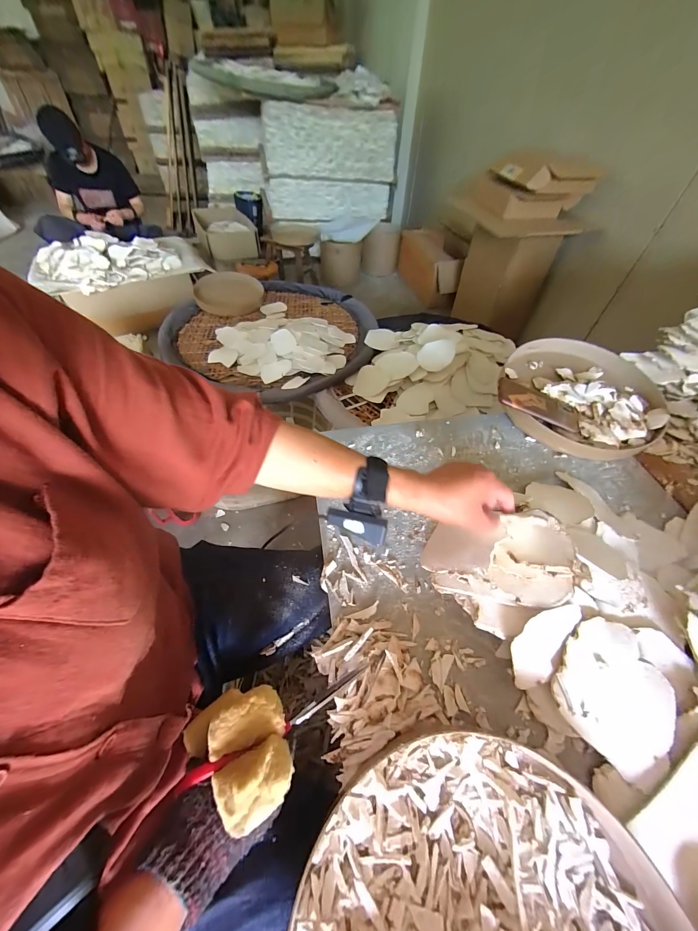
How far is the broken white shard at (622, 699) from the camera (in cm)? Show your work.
Edge pixels: (567, 640), (667, 754)
Physical size ≈ 16.1 cm
Size in the image = √((667 - 567)² + (754 - 640)²) = 152 px
Focal length ≈ 310 px
Distance = focal length · physical size / size in the image = 310 · 16.1 / 152 = 32.8 cm
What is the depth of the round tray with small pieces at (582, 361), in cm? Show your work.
Edge pixels: (505, 364), (663, 413)
Physical size ≈ 33.5 cm
Size in the image = √((663 - 505)² + (413 - 364)²) = 165 px
Distance = focal length · physical size / size in the image = 310 · 33.5 / 165 = 62.9 cm
